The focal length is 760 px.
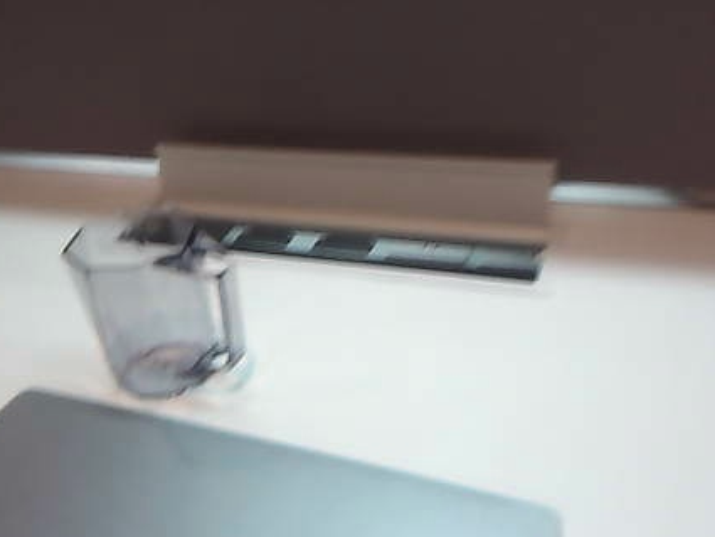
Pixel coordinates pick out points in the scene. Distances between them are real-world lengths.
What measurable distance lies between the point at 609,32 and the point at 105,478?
46.4 centimetres

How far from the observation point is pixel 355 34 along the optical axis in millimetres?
644

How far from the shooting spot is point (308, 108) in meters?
0.696

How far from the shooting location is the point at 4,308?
0.593 metres

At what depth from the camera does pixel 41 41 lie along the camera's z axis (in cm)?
75.3

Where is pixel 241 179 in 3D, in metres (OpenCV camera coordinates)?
(-0.109, -0.083, 0.714)

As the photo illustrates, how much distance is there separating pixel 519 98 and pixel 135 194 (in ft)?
1.270

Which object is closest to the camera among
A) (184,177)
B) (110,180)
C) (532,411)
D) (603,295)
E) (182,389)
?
(532,411)

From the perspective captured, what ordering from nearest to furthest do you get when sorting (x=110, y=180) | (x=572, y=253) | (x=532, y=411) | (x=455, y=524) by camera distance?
(x=455, y=524), (x=532, y=411), (x=572, y=253), (x=110, y=180)

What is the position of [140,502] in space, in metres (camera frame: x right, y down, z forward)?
(-0.110, 0.118, 0.376)

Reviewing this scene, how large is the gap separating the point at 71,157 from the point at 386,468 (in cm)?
60.0

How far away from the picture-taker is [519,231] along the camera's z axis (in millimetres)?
641

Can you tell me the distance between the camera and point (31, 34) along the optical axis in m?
0.752

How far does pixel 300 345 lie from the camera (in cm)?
52.1

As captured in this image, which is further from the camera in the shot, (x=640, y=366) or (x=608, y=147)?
(x=608, y=147)

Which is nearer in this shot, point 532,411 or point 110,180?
point 532,411

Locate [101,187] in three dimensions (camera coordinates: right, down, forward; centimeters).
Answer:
(-26.8, -8.5, 79.3)

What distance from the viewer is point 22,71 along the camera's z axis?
78.2 centimetres

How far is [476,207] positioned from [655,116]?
5.84 inches

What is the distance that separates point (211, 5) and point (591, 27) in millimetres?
315

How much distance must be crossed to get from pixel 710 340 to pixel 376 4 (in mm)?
354

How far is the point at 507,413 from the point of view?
0.447 m

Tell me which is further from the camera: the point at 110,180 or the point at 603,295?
the point at 110,180
